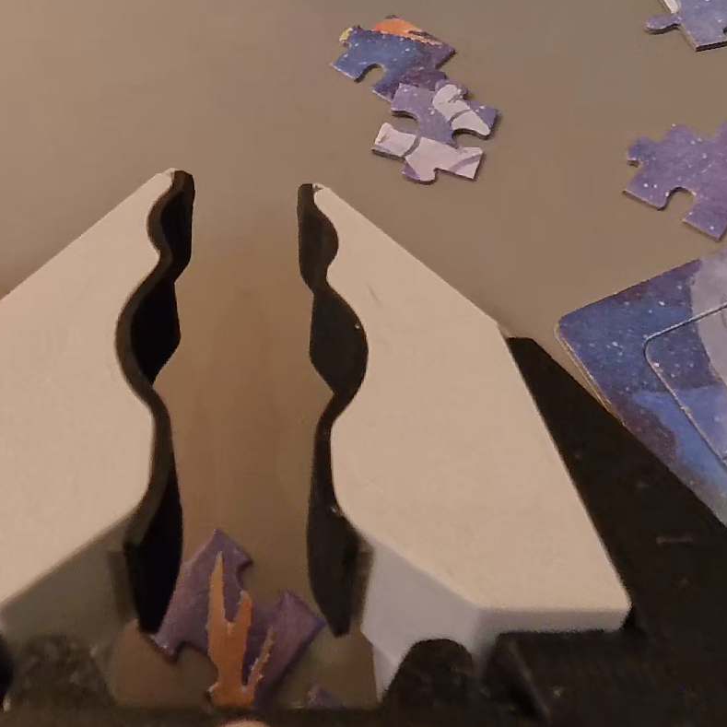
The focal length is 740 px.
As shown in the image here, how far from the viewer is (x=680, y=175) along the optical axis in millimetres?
219

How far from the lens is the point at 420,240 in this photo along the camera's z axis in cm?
20.8

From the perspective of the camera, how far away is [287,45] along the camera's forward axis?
9.27 inches

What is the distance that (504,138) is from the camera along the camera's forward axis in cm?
22.4

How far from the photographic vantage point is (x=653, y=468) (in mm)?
85

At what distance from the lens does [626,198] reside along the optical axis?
0.216 meters

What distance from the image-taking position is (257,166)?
21.6cm
